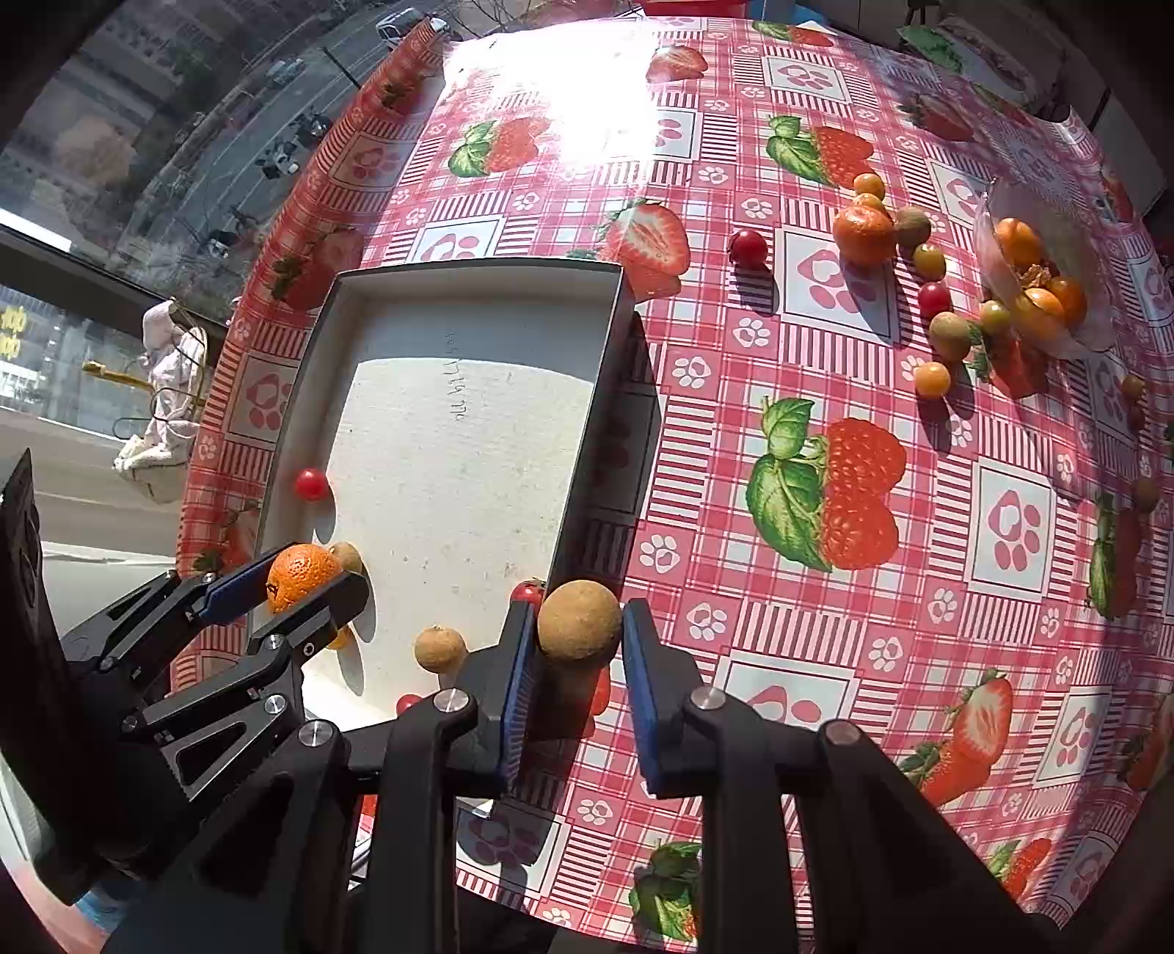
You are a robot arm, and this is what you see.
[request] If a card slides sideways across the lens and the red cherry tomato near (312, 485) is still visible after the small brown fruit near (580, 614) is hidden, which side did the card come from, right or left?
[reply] Right.
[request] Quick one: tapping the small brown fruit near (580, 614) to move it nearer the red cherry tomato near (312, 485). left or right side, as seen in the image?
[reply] Right.
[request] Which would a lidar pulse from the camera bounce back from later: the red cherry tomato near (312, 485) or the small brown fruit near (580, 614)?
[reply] The red cherry tomato.
